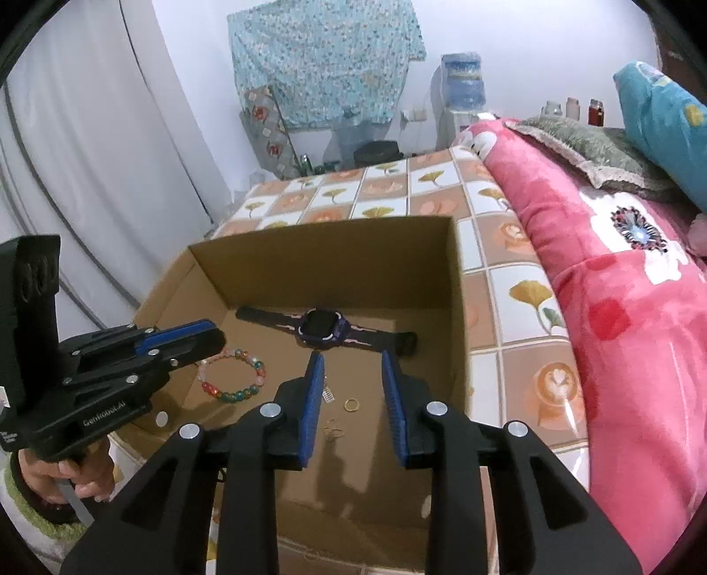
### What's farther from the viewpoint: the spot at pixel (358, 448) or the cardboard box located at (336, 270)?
The cardboard box located at (336, 270)

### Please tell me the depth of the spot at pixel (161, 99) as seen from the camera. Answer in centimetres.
102.5 centimetres

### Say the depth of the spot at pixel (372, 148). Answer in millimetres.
1522 millimetres

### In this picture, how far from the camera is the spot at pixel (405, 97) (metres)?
1.450 metres

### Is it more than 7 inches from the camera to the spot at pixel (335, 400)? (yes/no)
Yes

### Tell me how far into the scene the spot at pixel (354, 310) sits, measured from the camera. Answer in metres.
0.296 metres

